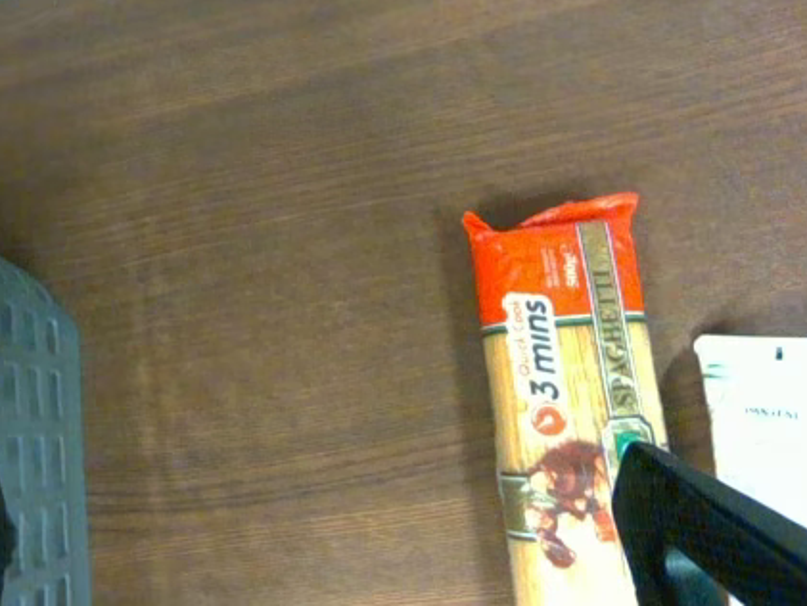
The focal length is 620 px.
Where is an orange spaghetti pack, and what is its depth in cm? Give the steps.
Position in the image: (560, 290)
Edge pixels: (495, 415), (658, 394)
Span in pixels = √((658 - 495)² + (415 - 394)²) = 164 px
True span ≈ 8.1 cm
Distance from the camera = focal length · true span / span in pixels = 620 · 8.1 / 164 = 30.6 cm
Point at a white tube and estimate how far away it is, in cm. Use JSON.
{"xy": [794, 386], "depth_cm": 29.3}
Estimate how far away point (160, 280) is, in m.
0.414
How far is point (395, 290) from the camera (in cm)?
38.1
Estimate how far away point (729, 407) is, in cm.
29.3
